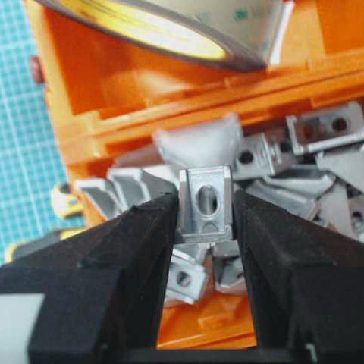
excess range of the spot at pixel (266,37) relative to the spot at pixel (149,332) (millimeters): 91
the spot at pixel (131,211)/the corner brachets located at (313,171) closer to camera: spot at pixel (131,211)
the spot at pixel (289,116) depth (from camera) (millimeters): 242
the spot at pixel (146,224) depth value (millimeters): 116
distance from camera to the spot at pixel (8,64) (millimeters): 477
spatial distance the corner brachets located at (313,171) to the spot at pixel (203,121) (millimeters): 68
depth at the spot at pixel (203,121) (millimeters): 224
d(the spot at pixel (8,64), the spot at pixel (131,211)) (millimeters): 401
